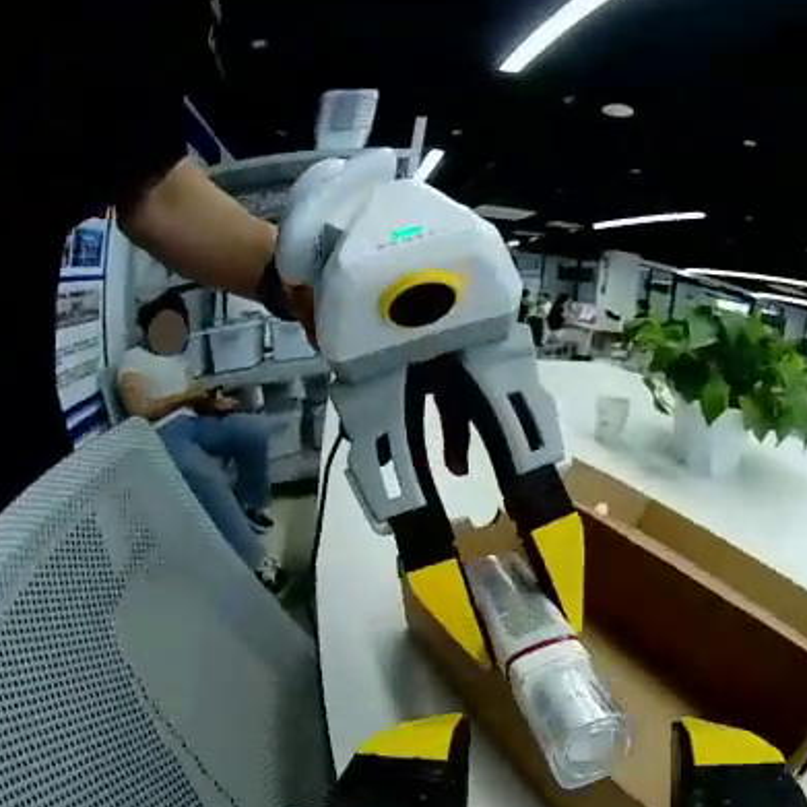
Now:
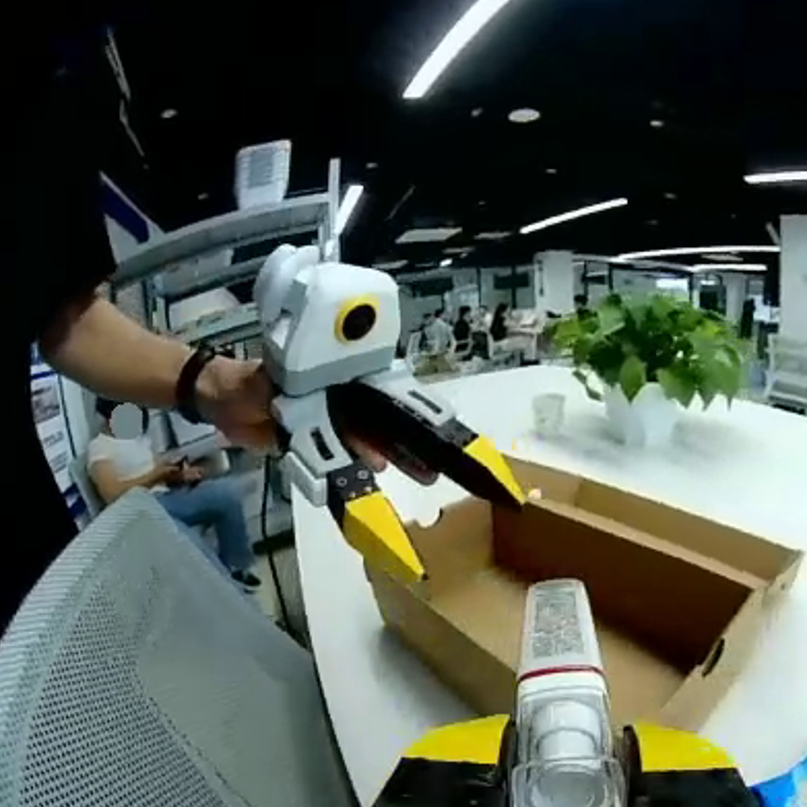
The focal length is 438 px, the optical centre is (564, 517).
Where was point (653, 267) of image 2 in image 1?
[717, 286]
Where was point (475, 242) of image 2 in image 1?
[547, 229]
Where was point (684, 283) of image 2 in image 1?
[745, 308]
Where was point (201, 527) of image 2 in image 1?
[222, 459]
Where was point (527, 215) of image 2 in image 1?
[602, 212]
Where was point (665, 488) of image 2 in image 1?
[728, 524]
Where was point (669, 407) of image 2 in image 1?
[743, 437]
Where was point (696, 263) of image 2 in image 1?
[760, 290]
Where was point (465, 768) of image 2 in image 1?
on the gripper
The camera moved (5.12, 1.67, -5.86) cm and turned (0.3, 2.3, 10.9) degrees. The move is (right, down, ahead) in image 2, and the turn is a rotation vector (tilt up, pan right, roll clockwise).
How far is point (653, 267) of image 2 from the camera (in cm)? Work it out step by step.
In image 1: (717, 286)
Lens distortion: too large to triangulate
Depth ≈ 547.9 cm
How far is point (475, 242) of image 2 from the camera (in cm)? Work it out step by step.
In image 1: (547, 229)
Lens distortion: too large to triangulate
Depth ≈ 537.6 cm
